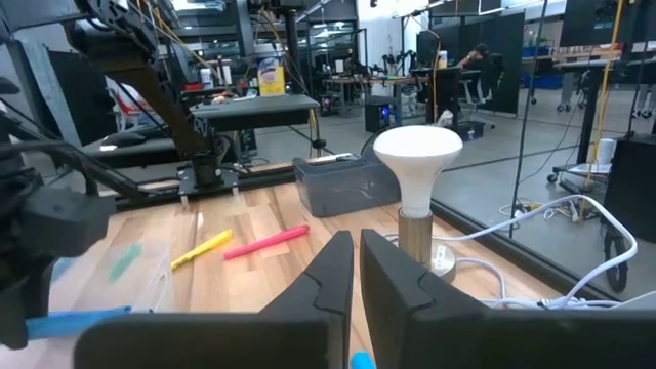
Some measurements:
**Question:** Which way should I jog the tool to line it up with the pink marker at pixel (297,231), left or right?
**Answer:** left

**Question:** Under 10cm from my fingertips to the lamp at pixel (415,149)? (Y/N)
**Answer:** N

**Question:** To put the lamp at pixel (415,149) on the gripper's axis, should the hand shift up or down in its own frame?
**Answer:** down

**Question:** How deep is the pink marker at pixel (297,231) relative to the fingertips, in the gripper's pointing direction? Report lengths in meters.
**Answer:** 0.371

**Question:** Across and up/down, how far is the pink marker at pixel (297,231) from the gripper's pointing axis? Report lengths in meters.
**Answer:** left by 0.054, down by 0.195

